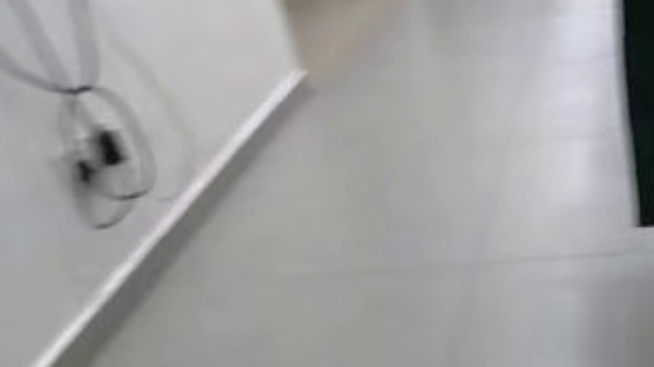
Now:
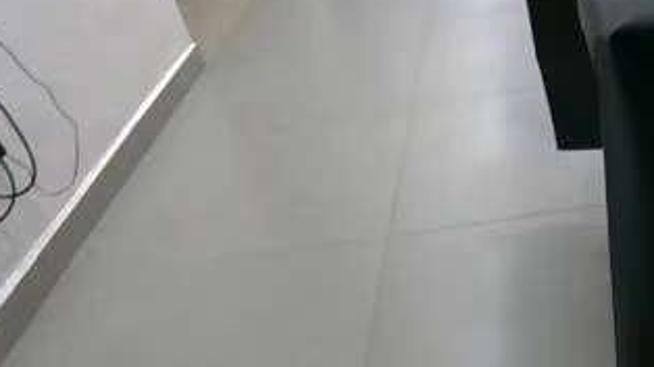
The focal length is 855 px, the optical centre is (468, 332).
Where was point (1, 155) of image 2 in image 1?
[122, 160]
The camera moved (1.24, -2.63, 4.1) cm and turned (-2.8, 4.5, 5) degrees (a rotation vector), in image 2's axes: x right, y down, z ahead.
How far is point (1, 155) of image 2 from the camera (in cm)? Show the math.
In image 1: (122, 160)
Lens distortion: small
With the camera's turn undone = (122, 160) rotated by (2.8, -4.5, -5) degrees = (21, 144)
Disparity in x = 21 - 1 = 20 px
Pixels from centre = 21 - 468 = -447 px
Depth = (focal length * move right - pixels from centre * move ahead) / disparity = (855 * 1.24 - (-447) * 4.1) / 20 = (1060.2 - (-1832.7)) / 20 = 2892.9 / 20 = 144.6 cm
